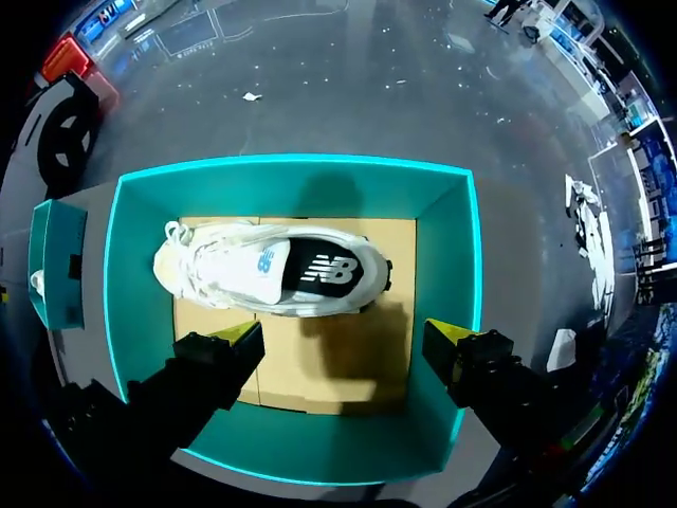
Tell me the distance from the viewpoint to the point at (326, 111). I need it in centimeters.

around 32.0 centimeters

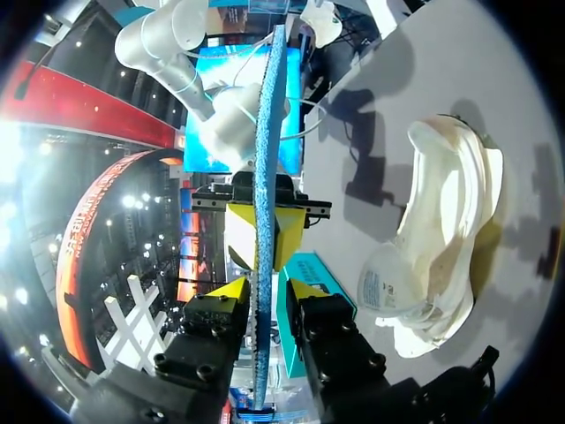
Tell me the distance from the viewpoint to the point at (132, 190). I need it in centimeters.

around 412.7 centimeters

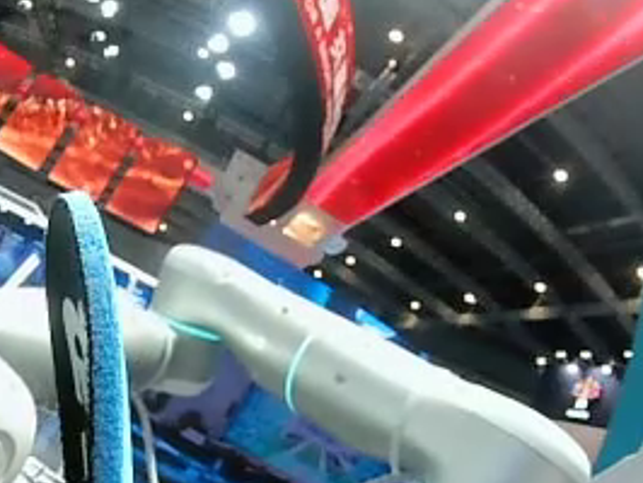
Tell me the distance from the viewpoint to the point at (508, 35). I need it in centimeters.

around 408.5 centimeters

